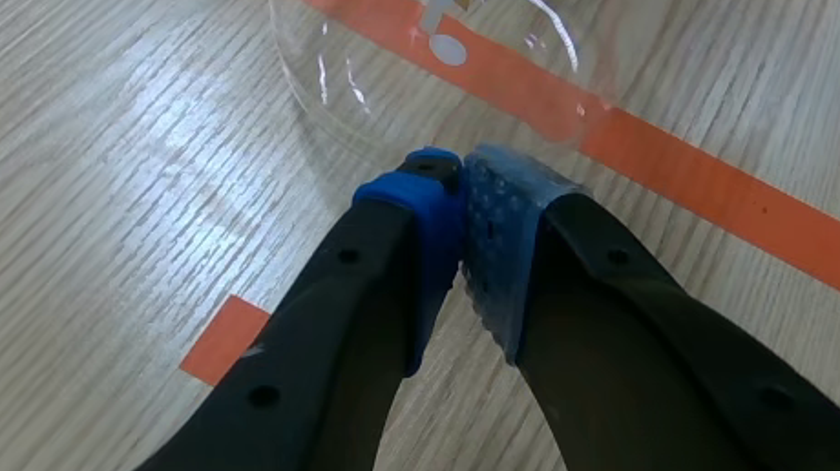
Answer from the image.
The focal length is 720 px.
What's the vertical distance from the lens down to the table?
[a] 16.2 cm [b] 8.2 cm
[a]
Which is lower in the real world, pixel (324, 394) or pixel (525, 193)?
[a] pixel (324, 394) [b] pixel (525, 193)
[b]
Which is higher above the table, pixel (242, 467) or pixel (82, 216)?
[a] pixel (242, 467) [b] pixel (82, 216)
[a]
